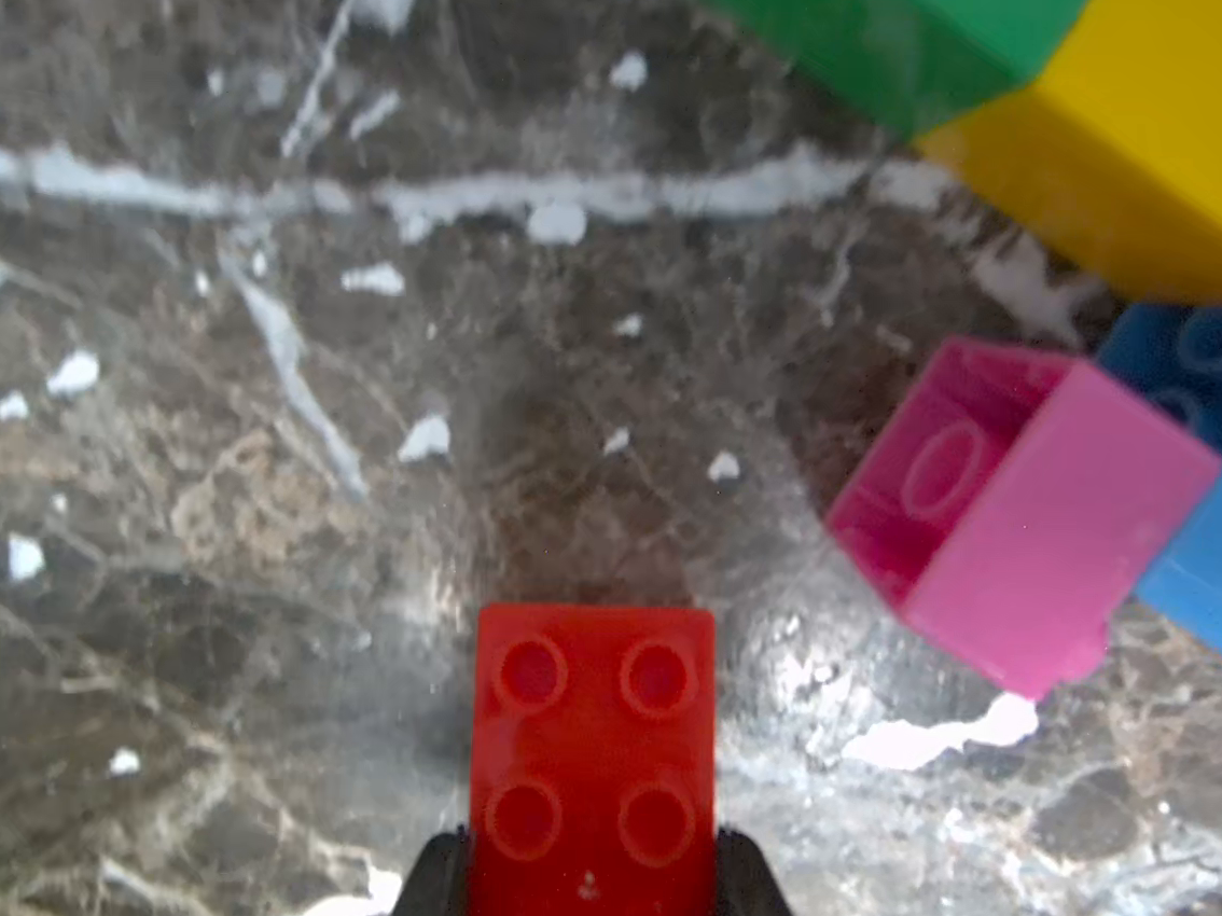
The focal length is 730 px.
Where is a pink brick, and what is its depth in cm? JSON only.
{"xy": [1021, 490], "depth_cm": 7.8}
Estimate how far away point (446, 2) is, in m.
0.098
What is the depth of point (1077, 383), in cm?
7.5
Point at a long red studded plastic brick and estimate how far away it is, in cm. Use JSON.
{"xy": [589, 894], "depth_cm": 8.0}
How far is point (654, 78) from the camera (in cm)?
9.9
